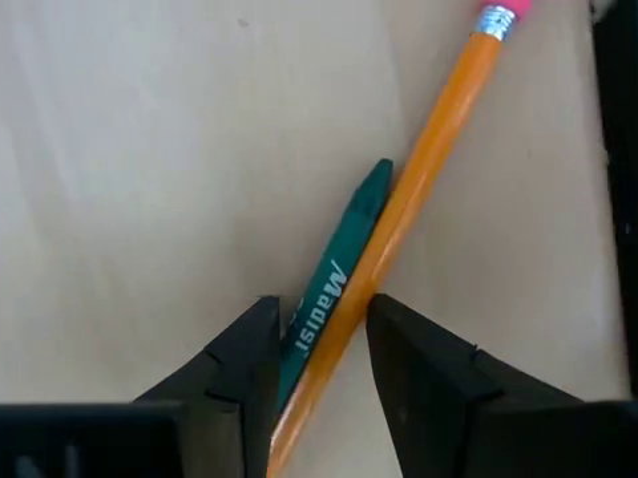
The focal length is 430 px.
Scanning this image left to right, as in English, would you reach the pencil at pixel <492, 21> after or before the centre?
Answer:
after
Which way would a fan aimed from the pencil at pixel <492, 21> at the teal crayon at pixel <352, 233> push the air, right or left as seen by the camera?
Answer:
left
